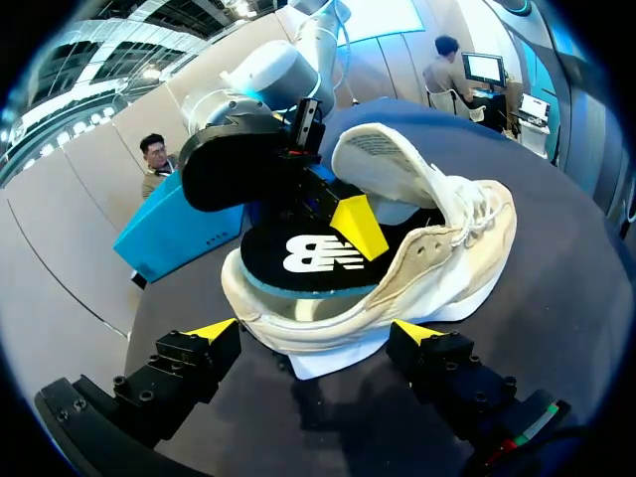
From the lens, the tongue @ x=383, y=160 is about 11 cm away.
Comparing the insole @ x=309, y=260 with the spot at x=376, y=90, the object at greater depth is the spot at x=376, y=90.
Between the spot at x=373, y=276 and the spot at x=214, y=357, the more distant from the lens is the spot at x=373, y=276.
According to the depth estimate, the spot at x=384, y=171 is 12 cm from the camera.
